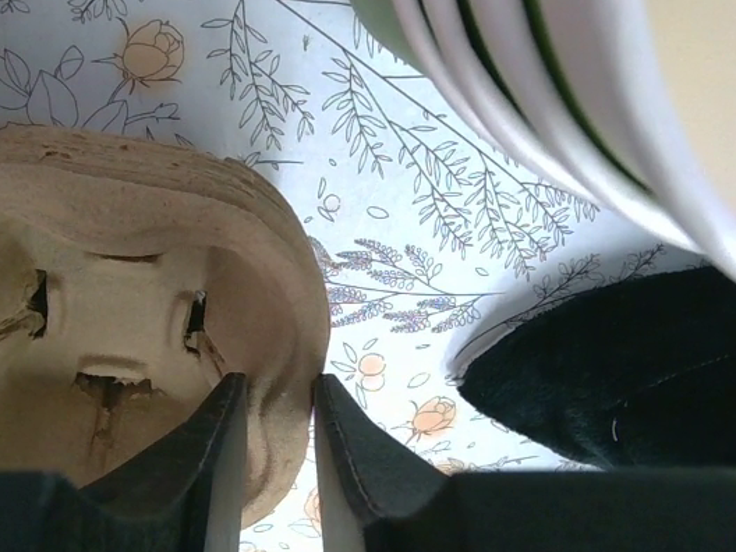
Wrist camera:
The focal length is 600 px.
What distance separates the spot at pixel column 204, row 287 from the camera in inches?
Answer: Approximately 6.6 in.
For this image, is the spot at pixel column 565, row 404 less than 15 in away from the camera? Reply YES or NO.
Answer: YES
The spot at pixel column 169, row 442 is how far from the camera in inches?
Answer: The spot at pixel column 169, row 442 sits about 3.6 in away.
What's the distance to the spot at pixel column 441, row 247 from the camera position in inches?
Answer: It's about 8.7 in away.
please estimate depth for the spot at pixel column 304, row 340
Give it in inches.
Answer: Close to 5.5 in.
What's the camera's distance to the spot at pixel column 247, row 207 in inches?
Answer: It's 5.1 in away.
